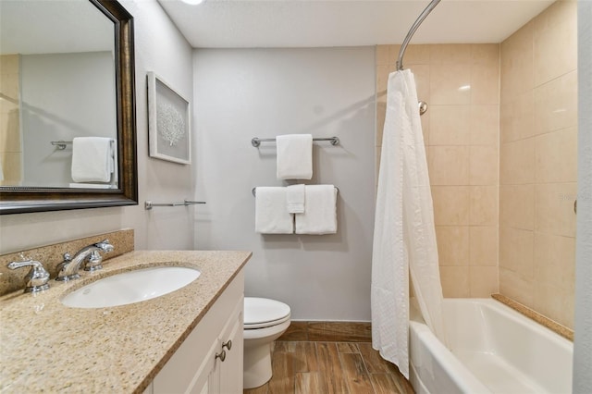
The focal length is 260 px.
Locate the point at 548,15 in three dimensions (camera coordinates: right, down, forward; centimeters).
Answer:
(147, -106, 154)

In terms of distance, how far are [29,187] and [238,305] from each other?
0.80 meters

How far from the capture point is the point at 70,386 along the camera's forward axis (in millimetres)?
386

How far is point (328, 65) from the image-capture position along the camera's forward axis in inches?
78.1

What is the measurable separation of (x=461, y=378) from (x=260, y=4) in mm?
2125

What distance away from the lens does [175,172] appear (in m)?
1.71

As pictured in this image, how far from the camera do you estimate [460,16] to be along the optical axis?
1.63 meters

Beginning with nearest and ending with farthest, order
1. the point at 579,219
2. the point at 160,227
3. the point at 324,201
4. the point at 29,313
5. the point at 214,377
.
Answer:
the point at 579,219 < the point at 29,313 < the point at 214,377 < the point at 160,227 < the point at 324,201

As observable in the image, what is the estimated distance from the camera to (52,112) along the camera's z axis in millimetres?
873

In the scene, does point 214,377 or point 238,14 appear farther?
point 238,14

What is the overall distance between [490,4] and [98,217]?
232 centimetres

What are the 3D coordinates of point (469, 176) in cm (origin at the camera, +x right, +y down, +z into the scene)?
(127, -15, 192)

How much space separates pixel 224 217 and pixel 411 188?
134 centimetres

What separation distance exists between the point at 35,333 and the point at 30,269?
0.36 m

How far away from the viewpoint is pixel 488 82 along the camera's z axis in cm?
192

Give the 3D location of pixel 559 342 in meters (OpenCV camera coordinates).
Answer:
(1.36, 0.75, 1.36)

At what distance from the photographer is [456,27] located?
5.71 ft

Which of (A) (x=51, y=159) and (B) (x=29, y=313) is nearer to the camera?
(B) (x=29, y=313)

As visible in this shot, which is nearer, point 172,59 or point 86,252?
point 86,252

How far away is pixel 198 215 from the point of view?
2035 mm

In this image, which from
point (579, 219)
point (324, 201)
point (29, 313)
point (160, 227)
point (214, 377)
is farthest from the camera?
point (324, 201)

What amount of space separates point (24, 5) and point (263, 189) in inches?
53.9

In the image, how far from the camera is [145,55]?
1385mm
